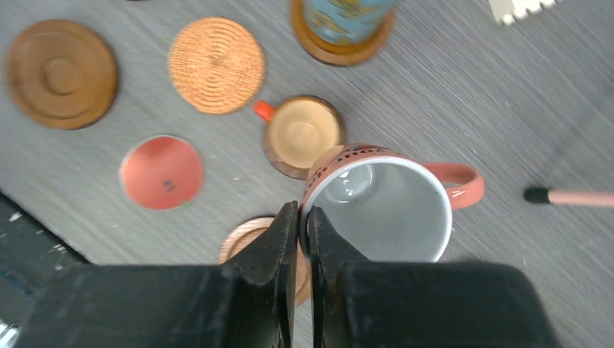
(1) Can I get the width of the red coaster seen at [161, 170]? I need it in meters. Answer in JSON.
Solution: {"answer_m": 0.087}
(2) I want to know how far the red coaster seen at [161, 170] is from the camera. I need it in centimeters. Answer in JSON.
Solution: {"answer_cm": 33.4}
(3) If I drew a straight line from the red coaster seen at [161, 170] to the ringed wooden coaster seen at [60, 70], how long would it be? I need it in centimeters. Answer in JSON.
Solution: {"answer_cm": 14.1}
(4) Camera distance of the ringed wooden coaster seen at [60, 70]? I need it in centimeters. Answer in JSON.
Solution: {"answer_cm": 31.7}
